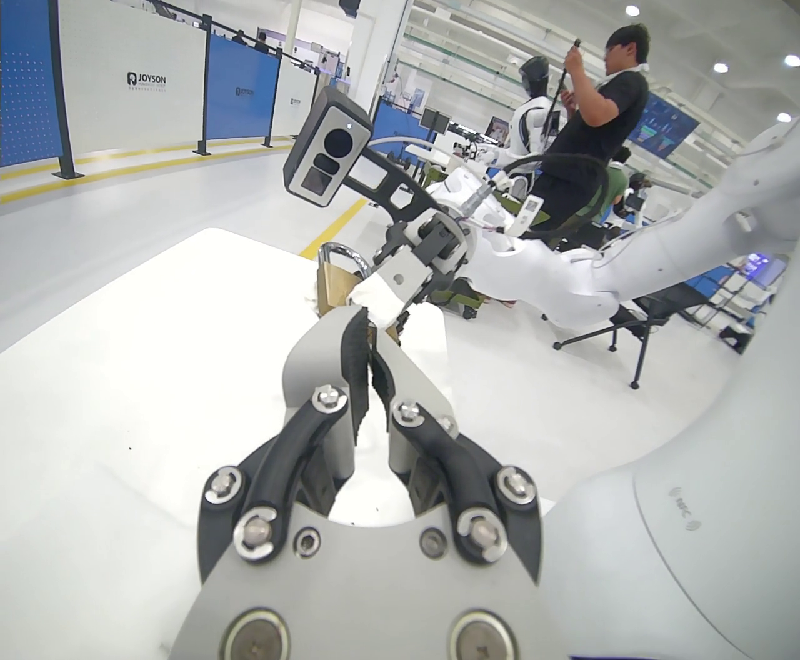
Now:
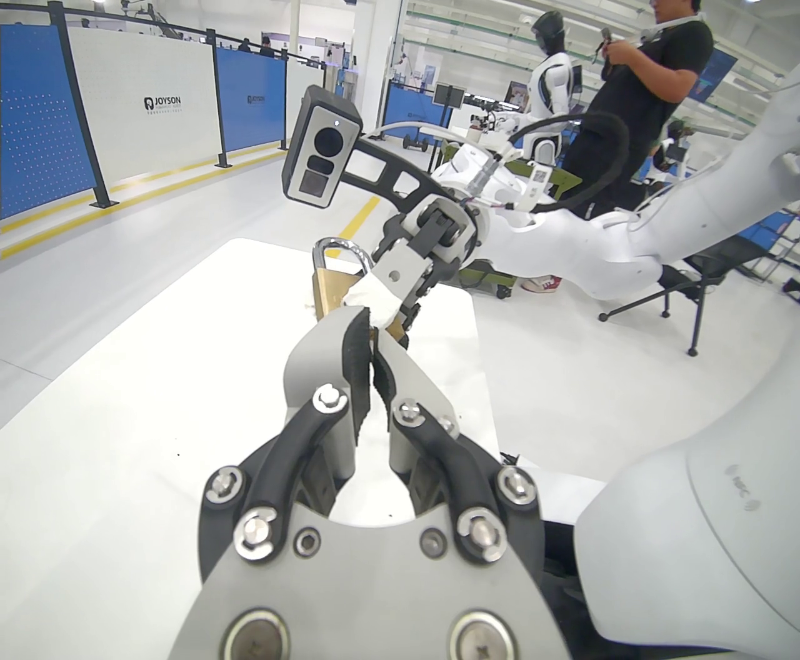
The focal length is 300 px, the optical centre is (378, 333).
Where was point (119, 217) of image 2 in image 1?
[82, 191]
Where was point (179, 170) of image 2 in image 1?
[153, 151]
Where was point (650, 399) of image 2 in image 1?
[595, 426]
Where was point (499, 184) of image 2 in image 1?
[488, 208]
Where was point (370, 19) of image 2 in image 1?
[368, 35]
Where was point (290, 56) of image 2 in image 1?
[284, 56]
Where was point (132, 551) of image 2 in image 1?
[74, 550]
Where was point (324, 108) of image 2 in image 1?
[340, 109]
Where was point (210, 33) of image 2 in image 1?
[207, 19]
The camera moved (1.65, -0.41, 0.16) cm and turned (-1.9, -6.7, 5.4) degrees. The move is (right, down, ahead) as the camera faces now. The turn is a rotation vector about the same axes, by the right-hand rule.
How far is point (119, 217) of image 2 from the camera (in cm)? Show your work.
In image 1: (82, 191)
Lens distortion: too large to triangulate
Depth by eye: about 190.2 cm
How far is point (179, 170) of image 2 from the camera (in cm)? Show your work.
In image 1: (153, 151)
Lens distortion: too large to triangulate
Depth by eye: about 270.7 cm
